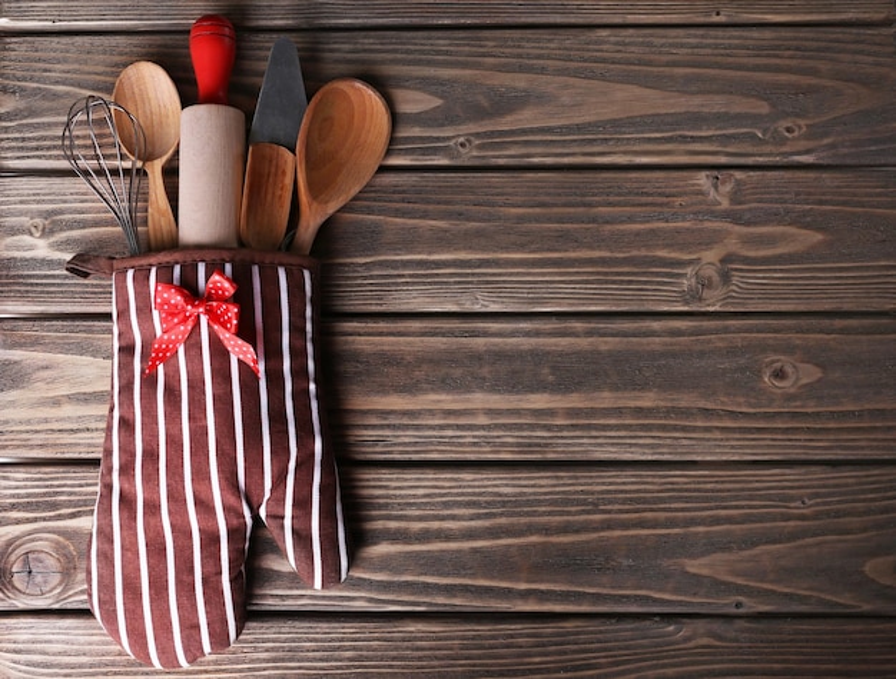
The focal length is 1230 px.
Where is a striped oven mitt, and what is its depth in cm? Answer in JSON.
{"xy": [208, 445], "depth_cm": 80.0}
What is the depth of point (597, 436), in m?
0.856
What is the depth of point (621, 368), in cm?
85.8
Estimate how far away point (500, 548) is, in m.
0.853
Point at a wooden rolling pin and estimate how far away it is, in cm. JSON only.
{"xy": [212, 143], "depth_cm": 81.8}
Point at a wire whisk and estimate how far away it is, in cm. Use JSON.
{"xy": [108, 157], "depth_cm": 86.5}
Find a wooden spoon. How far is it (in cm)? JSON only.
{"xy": [159, 139], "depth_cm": 85.2}
